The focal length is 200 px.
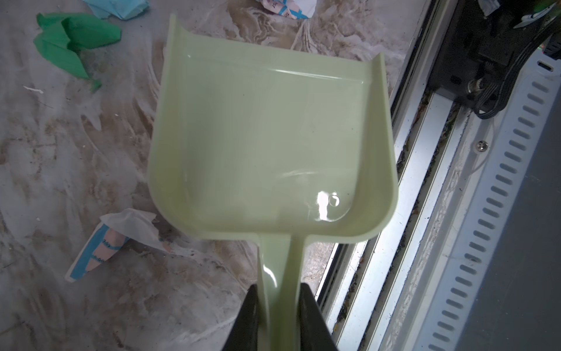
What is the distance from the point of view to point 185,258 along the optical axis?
18.6cm

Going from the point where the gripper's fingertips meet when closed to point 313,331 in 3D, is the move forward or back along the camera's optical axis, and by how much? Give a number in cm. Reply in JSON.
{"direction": "back", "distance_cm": 3.4}

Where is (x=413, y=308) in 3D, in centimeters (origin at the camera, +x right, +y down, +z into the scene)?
(13.1, 11.0, 18.8)

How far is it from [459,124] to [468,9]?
93 millimetres

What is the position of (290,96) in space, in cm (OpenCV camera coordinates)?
(0.8, -5.1, 12.3)

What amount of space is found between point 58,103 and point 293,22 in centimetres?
22.7

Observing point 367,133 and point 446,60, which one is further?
point 446,60

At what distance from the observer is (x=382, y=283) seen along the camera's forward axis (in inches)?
7.49

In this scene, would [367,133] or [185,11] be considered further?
[185,11]

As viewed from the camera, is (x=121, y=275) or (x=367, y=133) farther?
(x=121, y=275)

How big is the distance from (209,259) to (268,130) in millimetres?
130

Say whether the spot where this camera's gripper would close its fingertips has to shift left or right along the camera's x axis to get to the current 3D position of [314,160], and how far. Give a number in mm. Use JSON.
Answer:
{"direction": "right", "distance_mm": 23}

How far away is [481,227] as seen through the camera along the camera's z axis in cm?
18.7

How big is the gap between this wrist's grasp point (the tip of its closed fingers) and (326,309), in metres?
0.13

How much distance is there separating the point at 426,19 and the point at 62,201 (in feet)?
1.24

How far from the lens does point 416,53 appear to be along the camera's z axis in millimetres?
187

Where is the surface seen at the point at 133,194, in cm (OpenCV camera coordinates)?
(-13.4, 0.8, 18.4)

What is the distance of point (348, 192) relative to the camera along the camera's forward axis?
12.0 cm

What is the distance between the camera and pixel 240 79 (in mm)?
120

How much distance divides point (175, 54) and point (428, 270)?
26.1cm

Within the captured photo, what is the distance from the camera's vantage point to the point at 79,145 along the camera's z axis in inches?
7.16

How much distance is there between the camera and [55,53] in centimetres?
16.4

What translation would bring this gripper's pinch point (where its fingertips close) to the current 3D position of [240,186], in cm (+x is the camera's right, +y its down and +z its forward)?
(-2.0, -5.0, 2.0)

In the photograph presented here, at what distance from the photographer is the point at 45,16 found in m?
0.17

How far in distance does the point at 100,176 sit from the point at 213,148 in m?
0.14
